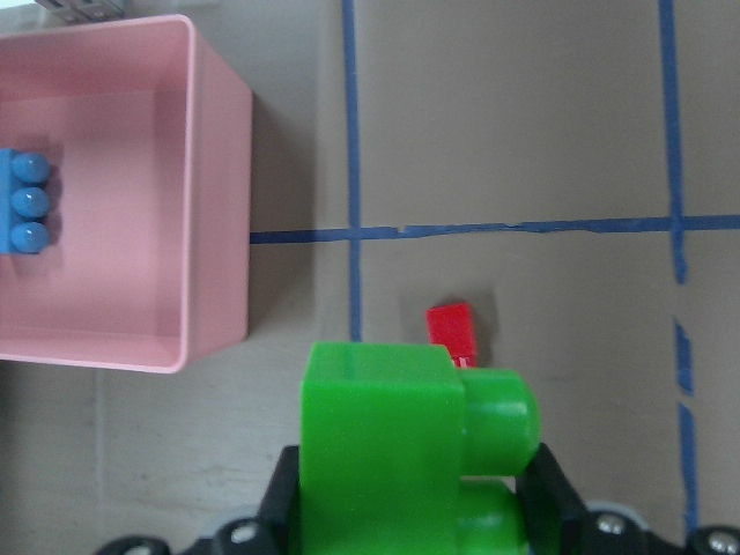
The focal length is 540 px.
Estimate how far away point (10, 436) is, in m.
0.521
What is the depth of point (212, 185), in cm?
38.4
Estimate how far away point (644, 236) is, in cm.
38.3
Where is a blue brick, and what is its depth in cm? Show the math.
Position in the image: (24, 170)
Edge pixels: (25, 153), (25, 252)
Apparent span = 252 - 153 = 99 px
Real span ≈ 9.0 cm
Depth = focal length × real span / apparent span = 540 × 9.0 / 99 = 49.1 cm
